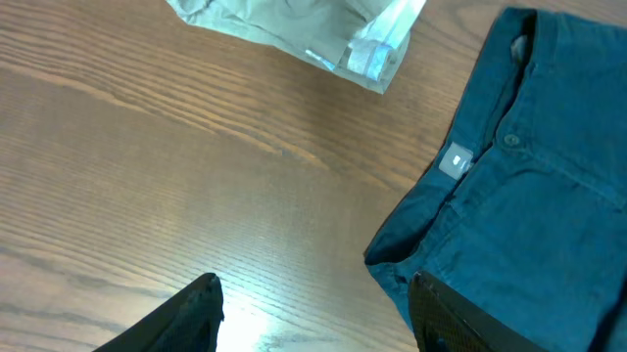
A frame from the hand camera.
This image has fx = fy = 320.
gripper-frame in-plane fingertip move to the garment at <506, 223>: Right by 9.0 inches; down by 5.7 inches.
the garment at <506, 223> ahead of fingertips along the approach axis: 9.7 inches.
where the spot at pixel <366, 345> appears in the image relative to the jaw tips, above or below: Below.
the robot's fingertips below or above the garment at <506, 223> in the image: Below.
